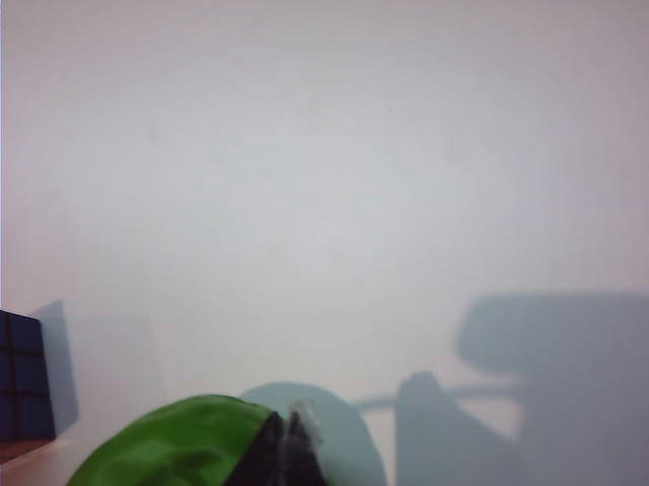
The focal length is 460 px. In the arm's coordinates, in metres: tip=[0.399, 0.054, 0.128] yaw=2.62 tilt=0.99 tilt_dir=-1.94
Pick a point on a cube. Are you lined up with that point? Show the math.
Cube: pixel (25, 405)
Where the gripper would land if lowered straight down: (360, 435)
Offset right in the picture ≈ -0.137 m
Offset up in the picture ≈ 0.009 m
Picture right, in the arm's axes = (cos(yaw), sin(yaw)) = (cos(2.62), sin(2.62)) = (-0.867, 0.498)
Picture up, in the arm's axes = (-sin(yaw), cos(yaw)) = (-0.498, -0.867)
Move = offset right × picture right + offset up × picture up = -0.137 × (-0.867, 0.498) + 0.009 × (-0.498, -0.867) = (0.114, -0.076) m
Goal = tip + move = (0.399, 0.054) + (0.114, -0.076) = (0.513, -0.022) m
Length of the move = √(0.114² + (-0.076)²) = 0.137 m
Lined up (within 0.02 m)? 0.137 ≥ 0.02, so no
